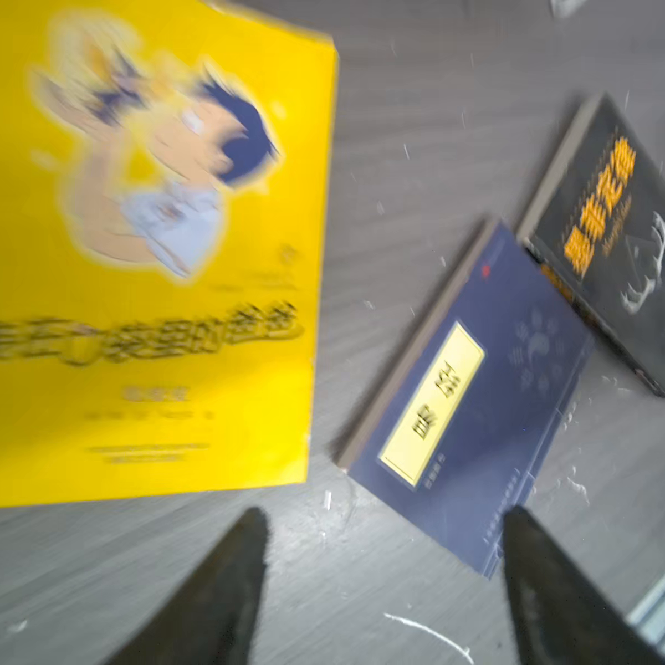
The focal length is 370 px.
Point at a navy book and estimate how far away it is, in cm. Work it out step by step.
Pixel: (451, 439)
Opposite edges: (410, 521), (556, 291)
Size in the image = sqrt((556 - 410)^2 + (521 - 291)^2) = 272 px
Actual size ≈ 18.4 cm
Distance = focal length * actual size / size in the image = 370 * 18.4 / 272 = 25.0 cm
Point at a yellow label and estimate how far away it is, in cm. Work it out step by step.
Pixel: (414, 439)
Opposite edges: (396, 472), (469, 335)
Size in the image = sqrt((469 - 396)^2 + (472 - 335)^2) = 155 px
Actual size ≈ 9.2 cm
Distance = focal length * actual size / size in the image = 370 * 9.2 / 155 = 22.0 cm
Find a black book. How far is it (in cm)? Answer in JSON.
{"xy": [606, 229], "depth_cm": 30.2}
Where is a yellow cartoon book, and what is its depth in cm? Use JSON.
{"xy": [114, 349], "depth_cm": 15.5}
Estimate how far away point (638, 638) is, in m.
0.060
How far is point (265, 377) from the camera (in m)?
0.177
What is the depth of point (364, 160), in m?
0.228
